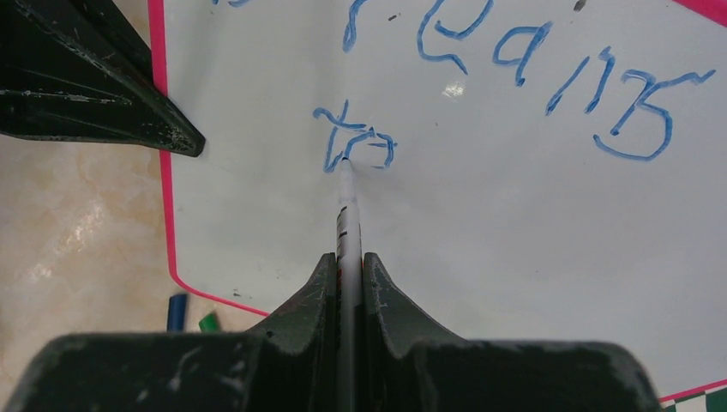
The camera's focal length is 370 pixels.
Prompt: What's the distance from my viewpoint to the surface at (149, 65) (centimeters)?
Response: The camera is 16.5 cm from the surface at (149, 65).

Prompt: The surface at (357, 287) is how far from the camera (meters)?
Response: 0.101 m, roughly.

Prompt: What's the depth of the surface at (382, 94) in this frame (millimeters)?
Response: 159 mm.

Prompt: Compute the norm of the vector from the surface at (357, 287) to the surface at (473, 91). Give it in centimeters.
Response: It comes to 9.8 cm.

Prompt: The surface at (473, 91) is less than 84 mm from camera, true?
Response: No

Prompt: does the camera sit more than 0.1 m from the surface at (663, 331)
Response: Yes

